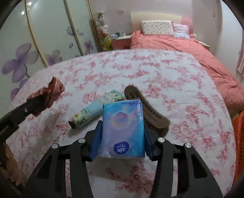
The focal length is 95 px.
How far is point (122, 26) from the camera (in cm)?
164.8
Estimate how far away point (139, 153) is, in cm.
8.1
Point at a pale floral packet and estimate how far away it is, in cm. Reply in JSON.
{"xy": [98, 108], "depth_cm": 16.0}
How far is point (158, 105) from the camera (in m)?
0.164
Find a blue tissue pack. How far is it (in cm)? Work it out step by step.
Position in the image: (123, 129)
Endpoints: (101, 129), (144, 128)
Apparent span = √((144 - 101)² + (129 - 128)²) = 43 px
True span ≈ 4.7 cm
Distance from the camera = focal length · true span / apparent span = 95 · 4.7 / 43 = 10.4 cm
